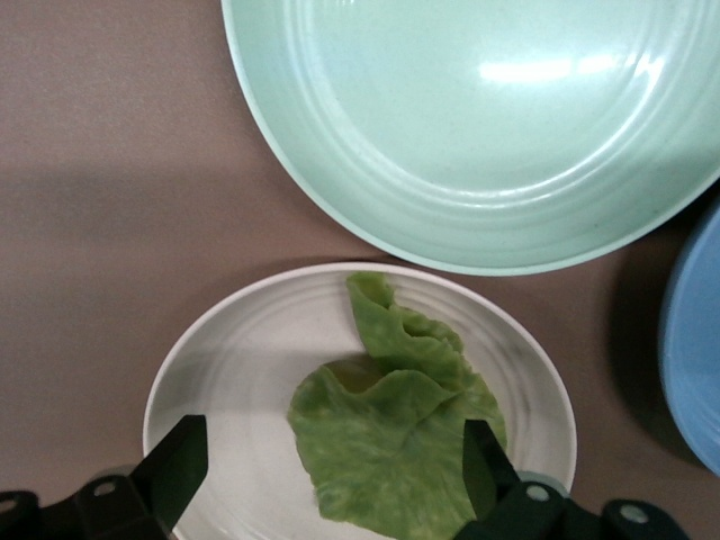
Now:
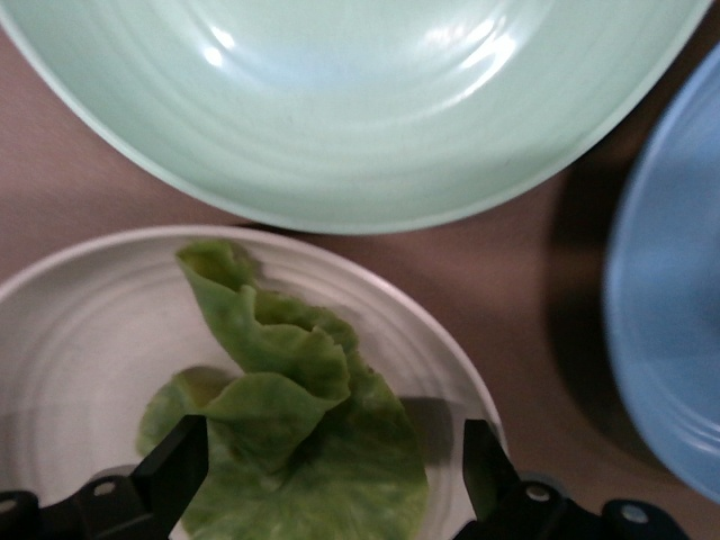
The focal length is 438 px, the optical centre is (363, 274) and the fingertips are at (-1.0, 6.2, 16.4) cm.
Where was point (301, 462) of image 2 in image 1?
[410, 436]
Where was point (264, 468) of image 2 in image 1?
[388, 439]
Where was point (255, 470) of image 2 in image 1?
[380, 440]
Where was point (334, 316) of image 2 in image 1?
[449, 329]
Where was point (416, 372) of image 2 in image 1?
[505, 373]
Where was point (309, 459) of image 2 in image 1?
[416, 434]
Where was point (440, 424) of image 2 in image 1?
[519, 414]
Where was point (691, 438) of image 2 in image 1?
out of view
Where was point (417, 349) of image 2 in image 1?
[510, 356]
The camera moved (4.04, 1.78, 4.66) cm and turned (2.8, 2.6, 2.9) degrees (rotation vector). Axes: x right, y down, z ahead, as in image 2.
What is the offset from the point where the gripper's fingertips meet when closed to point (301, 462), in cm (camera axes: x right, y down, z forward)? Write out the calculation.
Match in image 1: (410, 436)
Lens distortion: small
Without the rotation = (410, 436) rotated by (-2.8, -2.6, -2.9) degrees = (399, 458)
Shift in x = 399 - 301 = 98 px
Pixels from centre = 399 - 363 = 36 px
Depth = (focal length × move right - pixels from centre × move ahead) / shift = (438 × 4.04 - 36 × 4.66) / 98 = (1769.52 - 167.76) / 98 = 1601.76 / 98 = 16.3 cm
Right of the camera = (x - centre x) × depth / focal length = (301 - 363) × 16.3 / 438 = -2.3 cm
Down from the camera = (y - centre y) × depth / focal length = (462 - 274) × 16.3 / 438 = 7.0 cm
Offset = (right, down, depth) - fingertips = (-2.3, 7.0, 16.3) - (-1.0, 6.2, 16.4) = (-1.3, 0.8, -0.1) cm
Between the fingers? yes
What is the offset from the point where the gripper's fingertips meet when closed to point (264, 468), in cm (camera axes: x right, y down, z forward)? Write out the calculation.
Match in image 1: (388, 439)
Lens distortion: small
Without the rotation = (388, 439) rotated by (-2.8, -2.6, -2.9) degrees = (377, 463)
Shift in x = 377 - 264 = 113 px
Pixels from centre = 377 - 363 = 14 px
Depth = (focal length × move right - pixels from centre × move ahead) / shift = (438 × 4.04 - 14 × 4.66) / 113 = (1769.52 - 65.24) / 113 = 1704.28 / 113 = 15.1 cm
Right of the camera = (x - centre x) × depth / focal length = (264 - 363) × 15.1 / 438 = -3.4 cm
Down from the camera = (y - centre y) × depth / focal length = (468 - 274) × 15.1 / 438 = 6.7 cm
Offset = (right, down, depth) - fingertips = (-3.4, 6.7, 15.1) - (-1.0, 6.2, 16.4) = (-2.4, 0.5, -1.3) cm
Between the fingers? maybe
